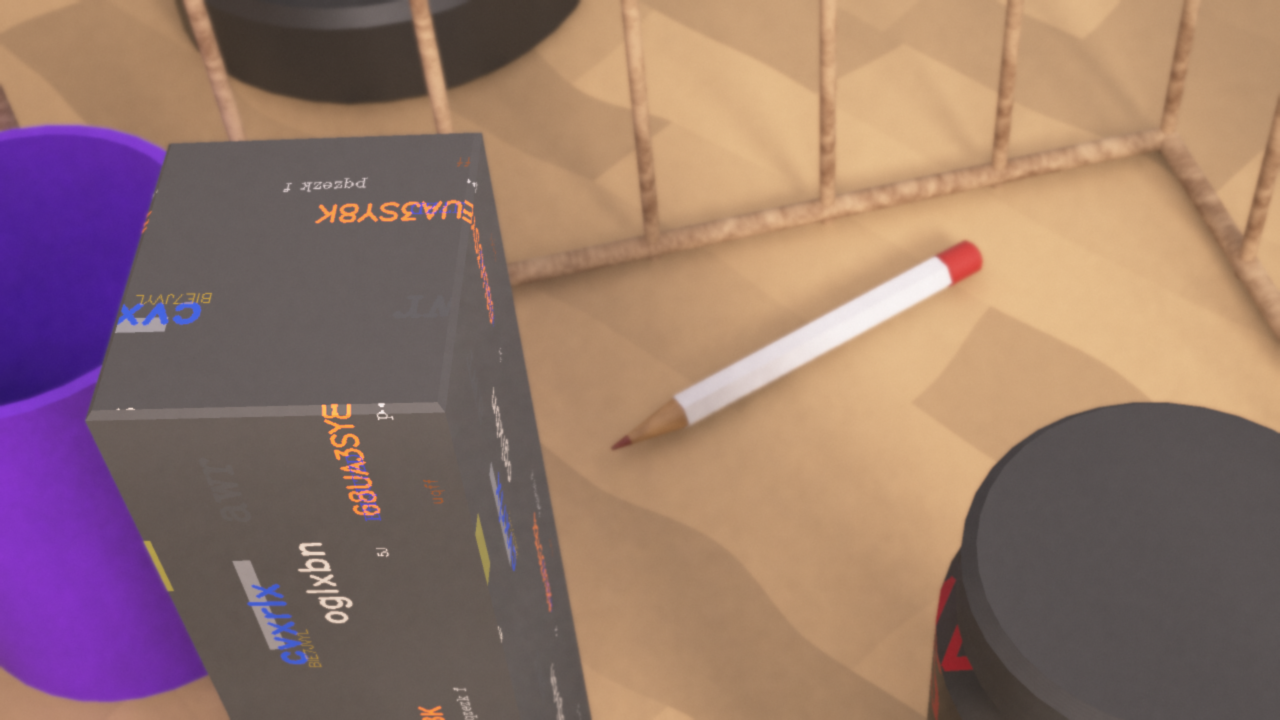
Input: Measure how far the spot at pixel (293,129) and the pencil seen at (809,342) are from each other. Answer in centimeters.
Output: roughly 17.4 cm
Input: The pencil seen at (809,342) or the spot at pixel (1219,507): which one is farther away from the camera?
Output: the pencil seen at (809,342)
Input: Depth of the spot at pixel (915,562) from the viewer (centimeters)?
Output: roughly 40.6 cm
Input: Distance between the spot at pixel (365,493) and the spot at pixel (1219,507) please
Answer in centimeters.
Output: roughly 11.6 cm
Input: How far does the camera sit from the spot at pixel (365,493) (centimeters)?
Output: roughly 20.5 cm
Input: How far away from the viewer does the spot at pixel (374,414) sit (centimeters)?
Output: roughly 19.4 cm
